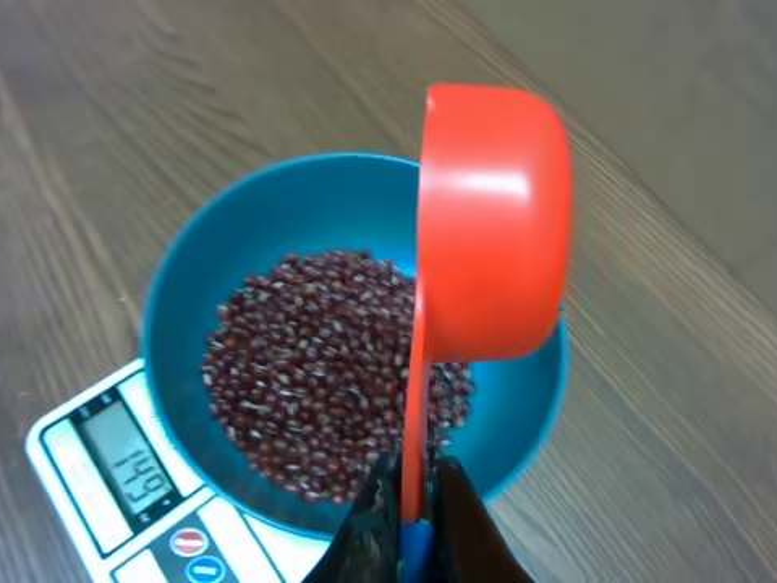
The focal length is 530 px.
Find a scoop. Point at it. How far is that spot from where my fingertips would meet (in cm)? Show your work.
Where the fingertips would meet: at (430, 482), depth ≈ 9.5 cm
Scoop: at (494, 188), depth ≈ 9.8 cm
Forward = object depth − fingertip depth = 9.8 − 9.5 = 0.3 cm
Right of the fingertips ≈ 1.2 cm
Down from the fingertips ≈ -5.3 cm
Total distance = √(forward² + right² + down²) = √(0.3² + 1.2² + (-5.3)²) = 5.4 cm
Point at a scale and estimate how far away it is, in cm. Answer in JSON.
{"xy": [156, 528], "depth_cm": 23.4}
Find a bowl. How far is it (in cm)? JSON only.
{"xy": [326, 201], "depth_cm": 26.4}
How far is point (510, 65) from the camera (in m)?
0.478
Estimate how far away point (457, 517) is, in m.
0.068
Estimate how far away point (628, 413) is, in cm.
33.1
